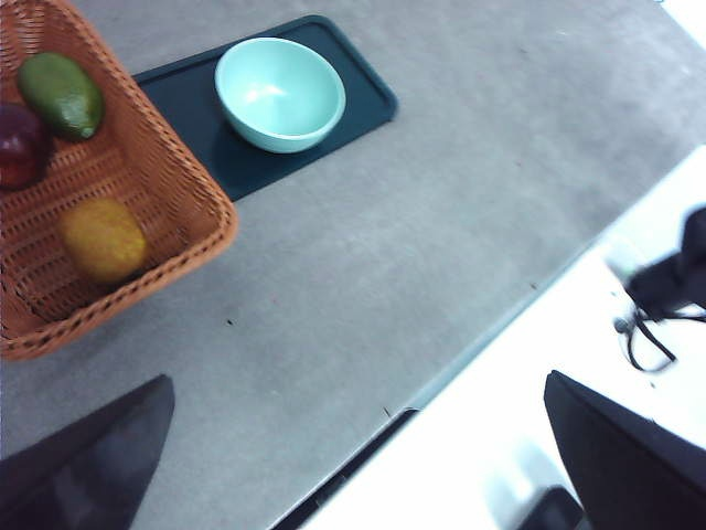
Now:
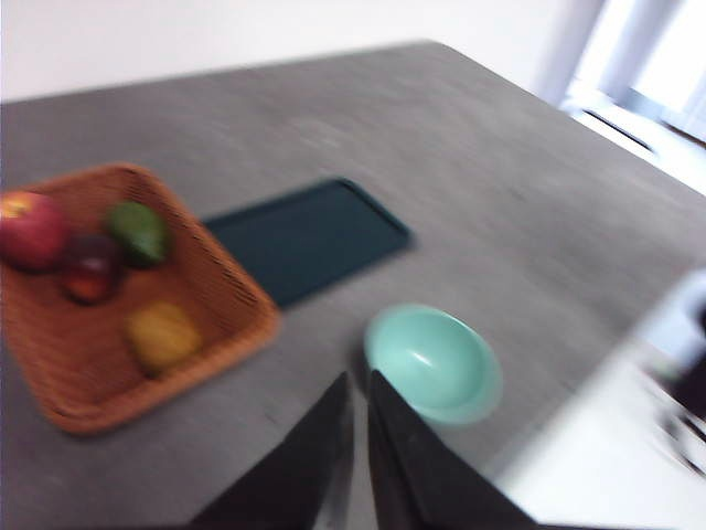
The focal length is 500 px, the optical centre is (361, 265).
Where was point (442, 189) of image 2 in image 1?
[436, 37]
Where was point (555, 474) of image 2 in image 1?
[507, 377]
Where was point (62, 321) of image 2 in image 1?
out of view
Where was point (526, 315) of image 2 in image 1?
[506, 207]
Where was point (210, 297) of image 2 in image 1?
[158, 184]
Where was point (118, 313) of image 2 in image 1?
[52, 197]
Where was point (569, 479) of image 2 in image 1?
[519, 382]
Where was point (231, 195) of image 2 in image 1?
[179, 35]
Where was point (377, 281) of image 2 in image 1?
[351, 161]
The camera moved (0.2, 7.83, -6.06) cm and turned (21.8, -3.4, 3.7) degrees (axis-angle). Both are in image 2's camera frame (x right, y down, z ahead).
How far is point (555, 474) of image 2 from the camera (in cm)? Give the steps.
Same point in image 1: (507, 377)
Lens distortion: small
Without the rotation = (507, 377) rotated by (-21.8, 3.4, -3.7) degrees = (585, 599)
Disparity in y = 599 - 474 = 125 px
Pixels from centre = 599 - 265 = 334 px
Depth = (focal length * move down - pixels from centre * move ahead) / disparity = (500 * 7.83 - 334 * (-6.06)) / 125 = (3915 - (-2024.04)) / 125 = 5939.04 / 125 = 47.5 cm
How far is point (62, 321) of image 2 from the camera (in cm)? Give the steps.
Same point in image 1: out of view, so can't triangulate
Depth by eye ~ 47.4 cm
